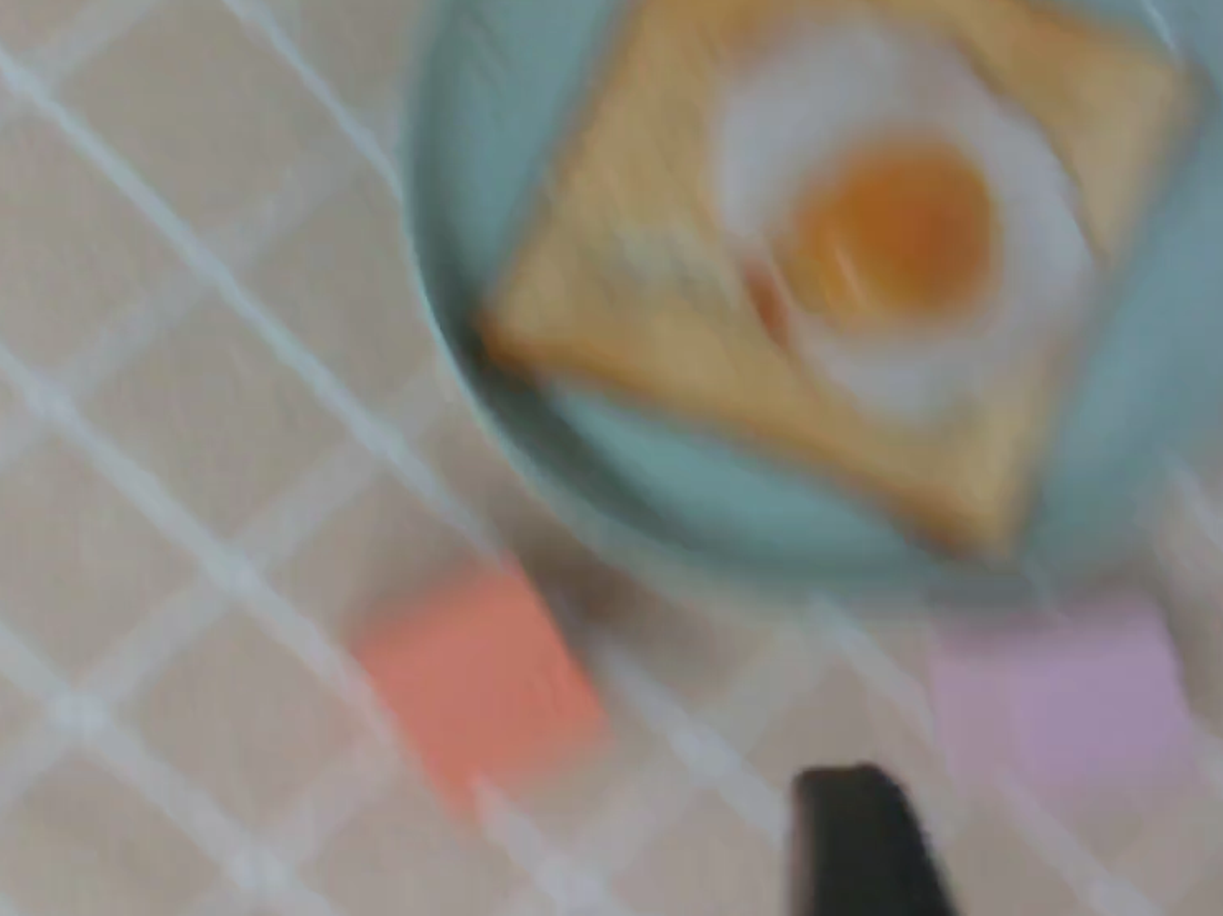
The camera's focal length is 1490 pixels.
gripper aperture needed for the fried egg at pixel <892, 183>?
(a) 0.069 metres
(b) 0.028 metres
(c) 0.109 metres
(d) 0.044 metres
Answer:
(a)
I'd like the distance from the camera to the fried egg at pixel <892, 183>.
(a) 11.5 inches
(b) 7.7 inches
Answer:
(a)
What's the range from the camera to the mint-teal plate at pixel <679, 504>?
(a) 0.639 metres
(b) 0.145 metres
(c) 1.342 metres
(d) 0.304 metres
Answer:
(d)
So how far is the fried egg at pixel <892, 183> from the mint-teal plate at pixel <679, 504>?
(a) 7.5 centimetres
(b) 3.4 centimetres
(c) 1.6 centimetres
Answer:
(a)
